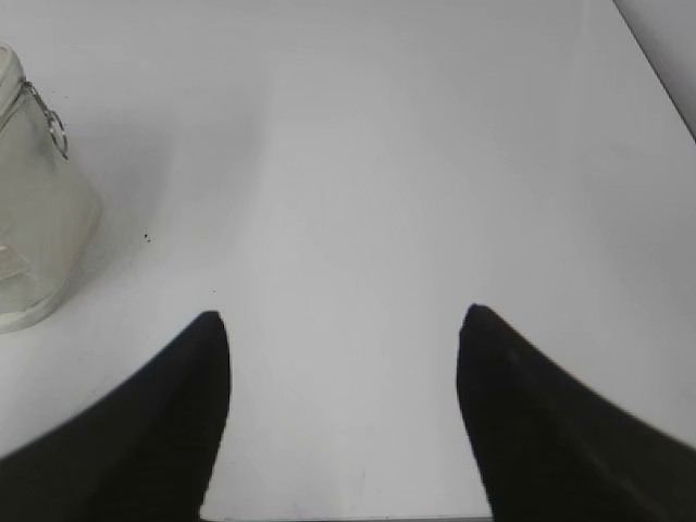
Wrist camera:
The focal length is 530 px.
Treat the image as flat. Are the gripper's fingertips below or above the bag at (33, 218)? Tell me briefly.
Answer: The gripper's fingertips appear below the bag at (33, 218) in the image.
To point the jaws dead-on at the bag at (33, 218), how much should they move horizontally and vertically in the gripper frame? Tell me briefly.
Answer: Shift 19.5 cm to the left and 5.6 cm down.
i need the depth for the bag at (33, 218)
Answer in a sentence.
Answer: The camera sees the bag at (33, 218) at a depth of 34.4 cm.
